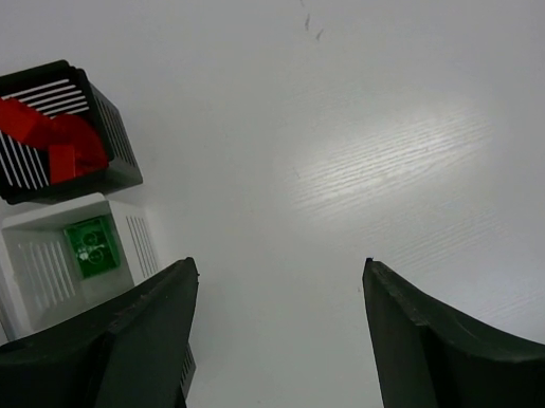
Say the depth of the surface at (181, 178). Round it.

40 centimetres

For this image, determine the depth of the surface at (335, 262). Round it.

41 centimetres

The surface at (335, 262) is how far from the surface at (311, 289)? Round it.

4 centimetres

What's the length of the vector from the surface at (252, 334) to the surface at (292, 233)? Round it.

11 centimetres

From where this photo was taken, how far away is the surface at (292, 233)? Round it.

41 centimetres

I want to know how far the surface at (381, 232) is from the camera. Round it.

41 centimetres

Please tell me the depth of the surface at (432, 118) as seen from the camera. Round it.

42 centimetres

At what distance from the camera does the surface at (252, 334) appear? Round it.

40 centimetres

